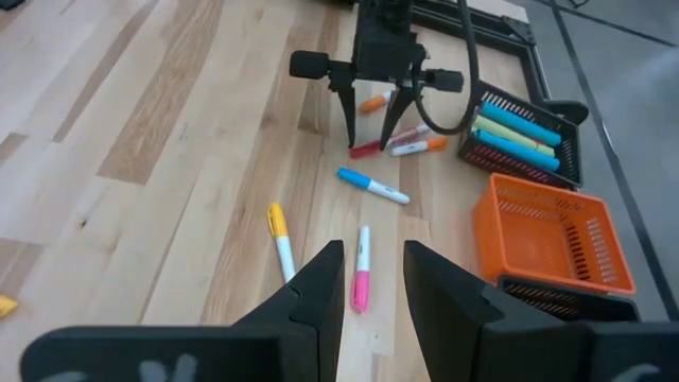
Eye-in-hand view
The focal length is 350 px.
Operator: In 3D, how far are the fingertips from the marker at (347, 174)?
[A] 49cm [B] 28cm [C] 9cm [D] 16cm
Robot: [B]
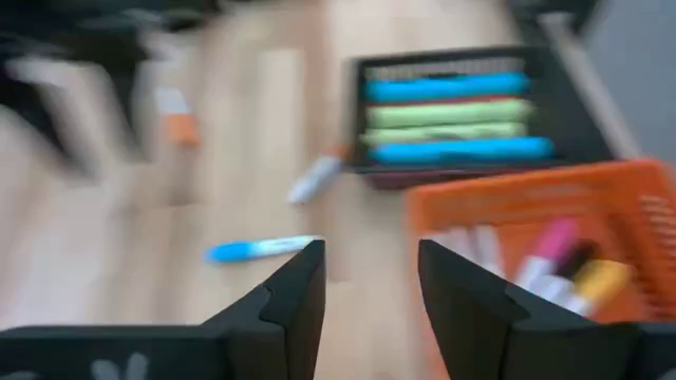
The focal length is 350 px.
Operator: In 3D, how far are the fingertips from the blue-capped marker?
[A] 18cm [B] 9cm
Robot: [A]
